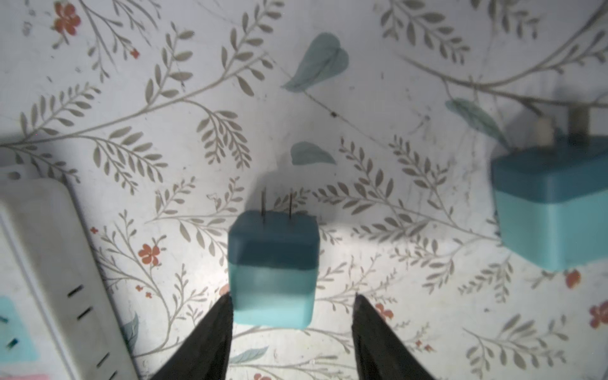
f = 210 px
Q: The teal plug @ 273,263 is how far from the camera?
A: 9.0cm
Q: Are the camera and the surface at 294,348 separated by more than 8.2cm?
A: yes
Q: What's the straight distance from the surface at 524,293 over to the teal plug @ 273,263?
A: 14.7cm
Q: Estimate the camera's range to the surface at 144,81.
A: 10.3cm
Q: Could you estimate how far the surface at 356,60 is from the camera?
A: 9.8cm
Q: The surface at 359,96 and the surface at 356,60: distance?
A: 1.5cm
